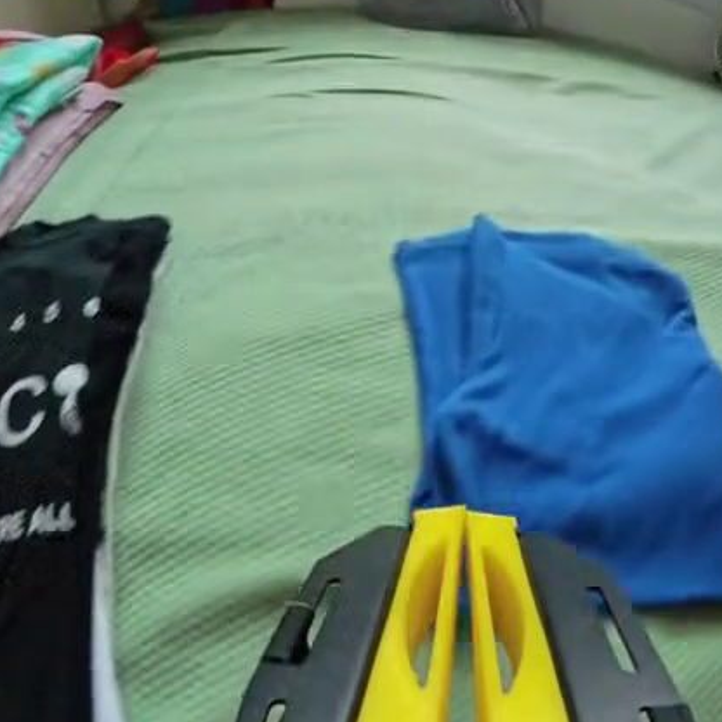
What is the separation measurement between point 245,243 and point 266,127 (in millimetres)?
306

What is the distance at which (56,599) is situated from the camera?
0.230 meters

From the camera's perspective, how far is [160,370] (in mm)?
374

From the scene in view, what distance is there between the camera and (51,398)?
0.289 m

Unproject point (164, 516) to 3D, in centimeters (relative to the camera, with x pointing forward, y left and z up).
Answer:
(29.8, 13.1, -9.0)

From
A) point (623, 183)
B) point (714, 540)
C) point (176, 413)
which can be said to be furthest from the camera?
point (623, 183)

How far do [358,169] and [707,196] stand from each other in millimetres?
478

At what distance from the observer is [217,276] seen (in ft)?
1.460

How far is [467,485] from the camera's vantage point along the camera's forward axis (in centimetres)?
28.3

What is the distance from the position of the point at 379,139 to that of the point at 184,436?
46.7 cm

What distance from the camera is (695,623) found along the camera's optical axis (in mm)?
229

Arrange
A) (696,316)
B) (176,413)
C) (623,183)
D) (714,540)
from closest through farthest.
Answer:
(714,540)
(176,413)
(696,316)
(623,183)

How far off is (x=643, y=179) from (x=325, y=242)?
450mm

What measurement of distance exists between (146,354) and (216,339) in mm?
59

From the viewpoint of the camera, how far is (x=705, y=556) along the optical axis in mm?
252

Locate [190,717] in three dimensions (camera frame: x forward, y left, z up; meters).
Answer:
(0.225, 0.112, -0.191)

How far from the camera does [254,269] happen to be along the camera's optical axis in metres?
0.445

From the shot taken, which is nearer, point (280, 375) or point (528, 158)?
point (280, 375)

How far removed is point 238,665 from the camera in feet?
0.792

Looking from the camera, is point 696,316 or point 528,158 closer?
point 696,316

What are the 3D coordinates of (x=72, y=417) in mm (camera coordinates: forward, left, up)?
(286, 180, -21)

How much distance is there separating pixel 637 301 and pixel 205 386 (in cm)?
36.5

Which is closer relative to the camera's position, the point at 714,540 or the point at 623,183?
the point at 714,540
